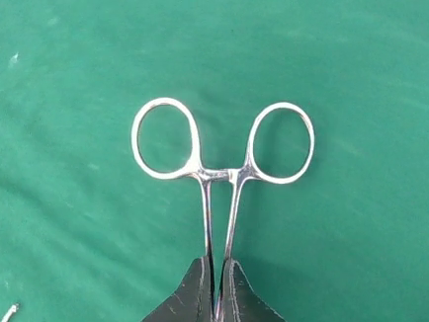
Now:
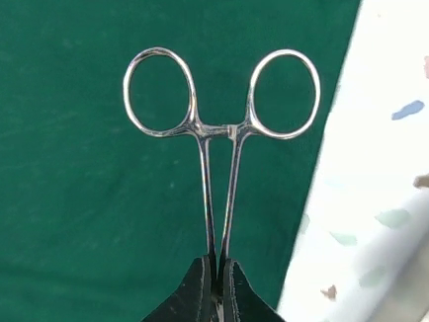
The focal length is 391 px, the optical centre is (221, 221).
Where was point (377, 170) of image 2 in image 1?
out of view
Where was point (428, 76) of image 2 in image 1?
out of view
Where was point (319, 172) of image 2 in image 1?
out of view
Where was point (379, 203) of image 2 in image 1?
out of view
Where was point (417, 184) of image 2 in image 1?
out of view
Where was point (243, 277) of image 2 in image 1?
on the gripper
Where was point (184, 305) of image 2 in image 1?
on the gripper
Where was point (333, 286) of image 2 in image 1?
out of view
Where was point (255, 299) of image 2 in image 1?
on the gripper
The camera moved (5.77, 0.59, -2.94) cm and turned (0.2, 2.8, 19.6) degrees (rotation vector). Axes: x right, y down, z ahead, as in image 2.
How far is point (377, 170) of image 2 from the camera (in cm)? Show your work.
In image 1: out of view, so can't triangulate
Depth by eye ≈ 18.1 cm
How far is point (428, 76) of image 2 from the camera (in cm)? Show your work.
In image 1: out of view, so can't triangulate
Depth by eye ≈ 16.8 cm
